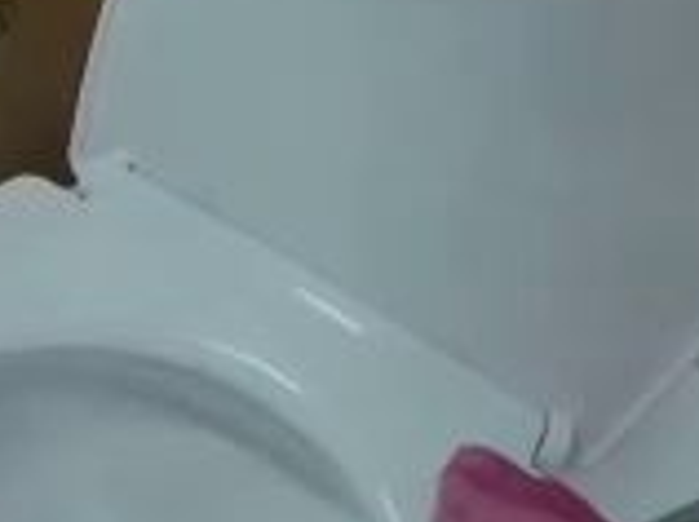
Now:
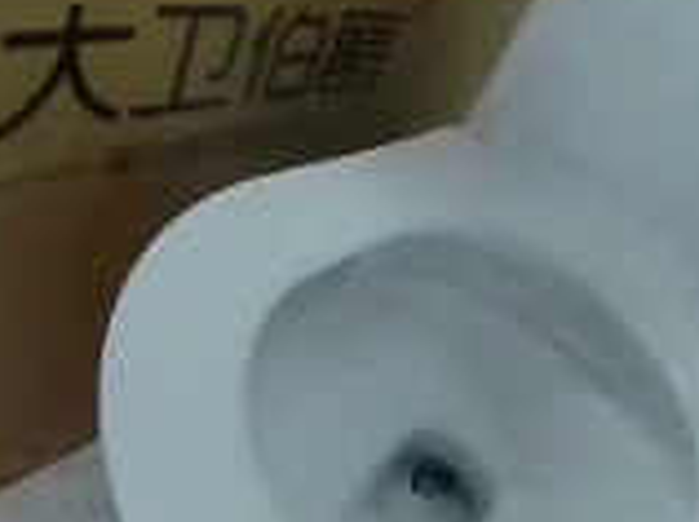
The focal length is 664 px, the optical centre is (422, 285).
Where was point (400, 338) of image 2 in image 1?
[31, 471]
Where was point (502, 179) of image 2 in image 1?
[108, 234]
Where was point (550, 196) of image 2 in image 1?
[174, 251]
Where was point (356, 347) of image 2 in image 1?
out of view
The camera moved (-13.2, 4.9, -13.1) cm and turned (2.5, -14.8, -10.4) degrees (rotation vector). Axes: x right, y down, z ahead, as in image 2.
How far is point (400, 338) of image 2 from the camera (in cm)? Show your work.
In image 1: (31, 471)
Lens distortion: too large to triangulate
Depth by eye ≈ 52.9 cm
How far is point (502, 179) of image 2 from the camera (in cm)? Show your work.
In image 1: (108, 234)
Lens distortion: too large to triangulate
Depth by eye ≈ 49.0 cm
